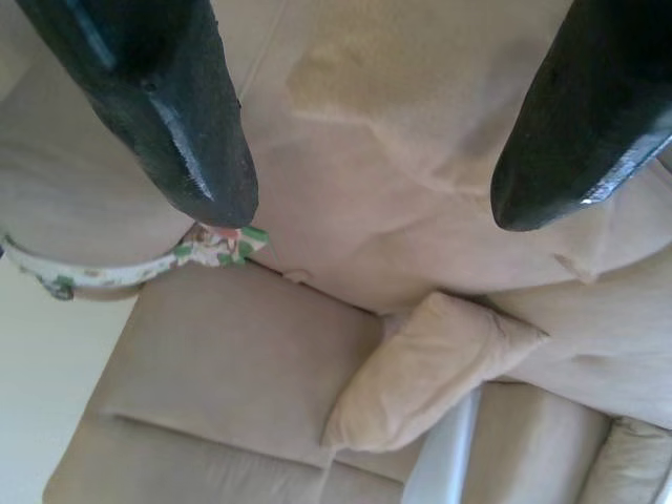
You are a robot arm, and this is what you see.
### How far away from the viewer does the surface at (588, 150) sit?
About 6.7 centimetres.

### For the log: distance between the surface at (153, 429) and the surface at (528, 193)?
About 97.7 centimetres.

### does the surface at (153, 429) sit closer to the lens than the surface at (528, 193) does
Nope.

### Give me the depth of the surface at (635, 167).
About 6.7 centimetres.

